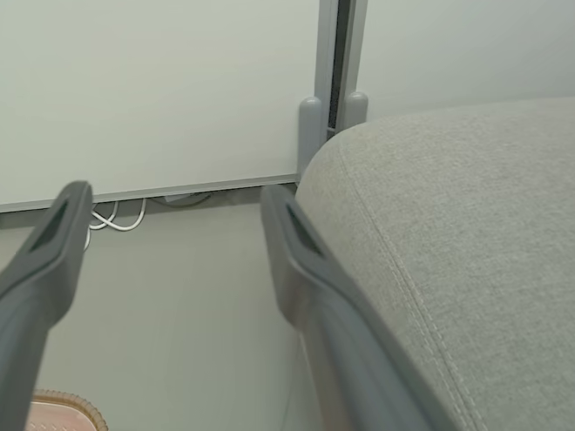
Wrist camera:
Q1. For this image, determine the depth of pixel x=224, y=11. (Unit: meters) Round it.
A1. 0.64 meters

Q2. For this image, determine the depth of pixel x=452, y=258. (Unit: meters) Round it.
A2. 0.33 meters

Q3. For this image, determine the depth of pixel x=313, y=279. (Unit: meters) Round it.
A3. 0.08 meters

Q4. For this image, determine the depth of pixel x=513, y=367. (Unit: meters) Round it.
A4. 0.27 meters

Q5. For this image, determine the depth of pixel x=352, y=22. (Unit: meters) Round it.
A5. 0.71 meters

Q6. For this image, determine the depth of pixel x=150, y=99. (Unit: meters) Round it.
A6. 0.70 meters

